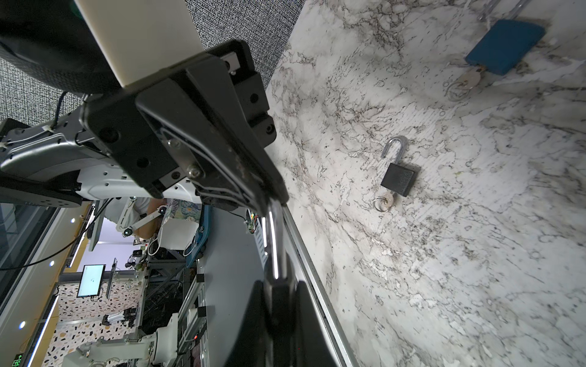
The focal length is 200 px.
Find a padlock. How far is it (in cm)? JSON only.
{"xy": [399, 176], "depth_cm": 23.2}
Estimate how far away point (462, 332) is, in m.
0.176
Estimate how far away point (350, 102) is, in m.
0.328
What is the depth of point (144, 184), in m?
0.125
